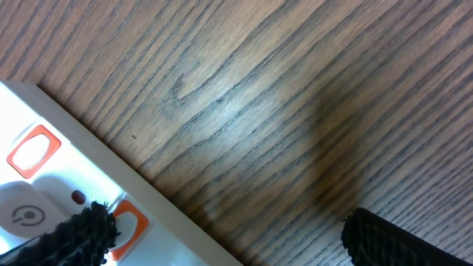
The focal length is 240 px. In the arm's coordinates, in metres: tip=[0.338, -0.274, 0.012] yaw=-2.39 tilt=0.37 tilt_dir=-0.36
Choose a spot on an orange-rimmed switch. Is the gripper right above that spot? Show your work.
Orange-rimmed switch: pixel (38, 146)
Going straight down, the gripper lands at: (241, 200)
Error right in the picture ≈ -0.089 m
Error up in the picture ≈ 0.026 m
Picture right, in the arm's axes = (cos(yaw), sin(yaw)) = (cos(-2.39), sin(-2.39)) = (-0.731, -0.683)
Picture up, in the arm's axes = (-sin(yaw), cos(yaw)) = (0.683, -0.731)
Move = error right × picture right + error up × picture up = -0.089 × (-0.731, -0.683) + 0.026 × (0.683, -0.731) = (0.083, 0.042) m
Target = tip + move = (0.338, -0.274) + (0.083, 0.042) = (0.421, -0.232) m
Distance to move = √(0.083² + 0.042²) = 0.093 m
Lined up (within 0.02 m)? 0.093 ≥ 0.02, so no
